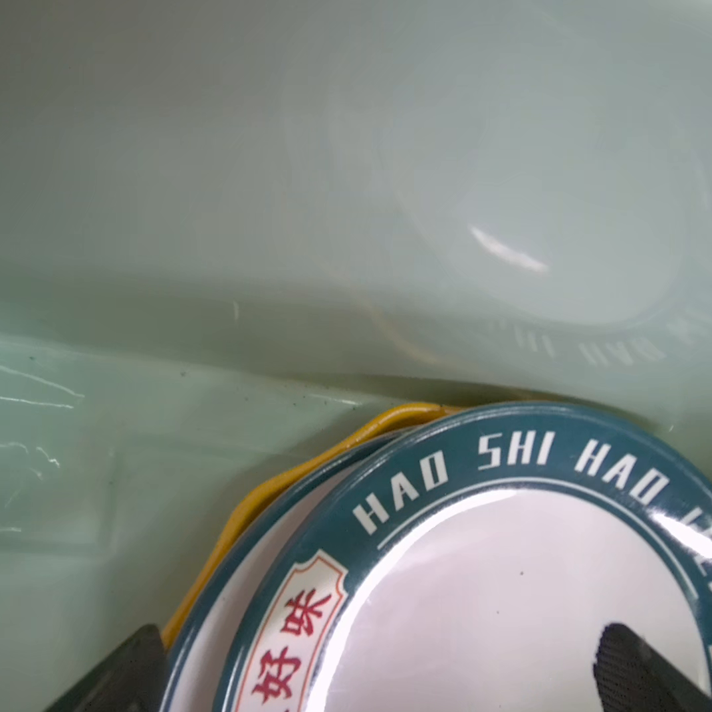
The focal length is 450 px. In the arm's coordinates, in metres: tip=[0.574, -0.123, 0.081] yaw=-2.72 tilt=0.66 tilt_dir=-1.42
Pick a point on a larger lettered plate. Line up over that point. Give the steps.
Larger lettered plate: pixel (528, 524)
Going straight down, the gripper lands at: (354, 603)
Gap right in the picture ≈ 0.060 m
Gap up in the picture ≈ 0.018 m
Picture right, in the arm's axes = (cos(yaw), sin(yaw)) = (cos(-2.72), sin(-2.72)) = (-0.912, -0.409)
Picture up, in the arm's axes = (-sin(yaw), cos(yaw)) = (0.409, -0.912)
Move = gap right × picture right + gap up × picture up = 0.060 × (-0.912, -0.409) + 0.018 × (0.409, -0.912) = (-0.047, -0.041) m
Goal = tip + move = (0.574, -0.123) + (-0.047, -0.041) = (0.527, -0.164) m
Length of the move = √((-0.047)² + (-0.041)²) = 0.062 m
Lined up before the move (within 0.02 m)? 0.062 ≥ 0.02, so no
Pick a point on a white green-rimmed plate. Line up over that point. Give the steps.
White green-rimmed plate: pixel (204, 638)
Going straight down, the gripper lands at: (354, 603)
Gap right in the picture ≈ -0.038 m
Gap up in the picture ≈ -0.004 m
Picture right, in the arm's axes = (cos(yaw), sin(yaw)) = (cos(-2.72), sin(-2.72)) = (-0.912, -0.409)
Picture up, in the arm's axes = (-sin(yaw), cos(yaw)) = (0.409, -0.912)
Move = gap right × picture right + gap up × picture up = -0.038 × (-0.912, -0.409) + (-0.004) × (0.409, -0.912) = (0.033, 0.019) m
Goal = tip + move = (0.574, -0.123) + (0.033, 0.019) = (0.607, -0.104) m
Length of the move = √(0.033² + 0.019²) = 0.038 m
Lined up before the move (within 0.02 m)? 0.038 ≥ 0.02, so no
